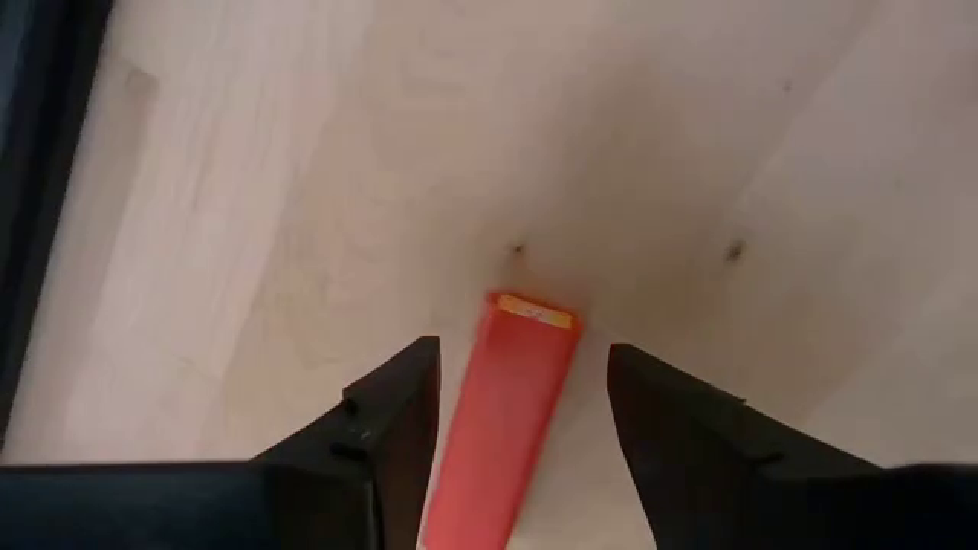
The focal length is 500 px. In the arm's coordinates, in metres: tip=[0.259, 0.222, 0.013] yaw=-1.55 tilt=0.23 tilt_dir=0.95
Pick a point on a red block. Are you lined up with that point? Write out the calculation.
Red block: pixel (511, 411)
Going straight down, the gripper lands at: (543, 348)
Offset right in the image ≈ -0.007 m
Offset up in the image ≈ -0.016 m
Image right, in the arm's axes = (cos(yaw), sin(yaw)) = (cos(-1.55), sin(-1.55)) = (0.021, -1.000)
Image up, in the arm's axes = (-sin(yaw), cos(yaw)) = (1.000, 0.021)
Move = offset right * image right + offset up * image up = -0.007 * (0.021, -1.000) + (-0.016) * (1.000, 0.021) = (-0.016, 0.007) m
Goal = tip + move = (0.259, 0.222) + (-0.016, 0.007) = (0.243, 0.229) m
Distance to move = sqrt((-0.016)^2 + 0.007^2) = 0.017 m
Lined up (within 0.02 m)? 0.017 < 0.02, so yes
